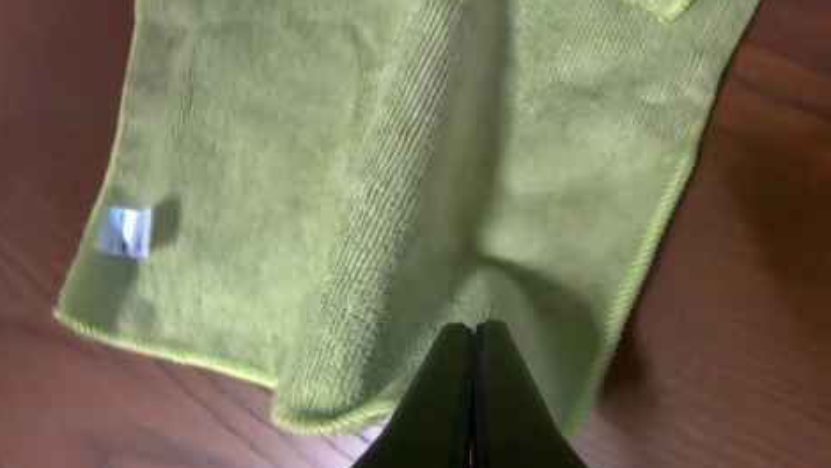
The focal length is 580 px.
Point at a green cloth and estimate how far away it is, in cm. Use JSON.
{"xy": [443, 11], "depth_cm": 20.3}
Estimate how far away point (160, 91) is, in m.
0.27
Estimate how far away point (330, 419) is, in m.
0.18
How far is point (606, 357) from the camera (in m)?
0.19
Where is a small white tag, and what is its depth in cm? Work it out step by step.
Position in the image: (124, 233)
Edge pixels: (121, 255), (126, 210)
Span in pixels = √((126 - 121)² + (255 - 210)²) = 45 px
True span ≈ 2.0 cm
Distance from the camera = focal length · true span / span in pixels = 580 · 2.0 / 45 = 25.8 cm
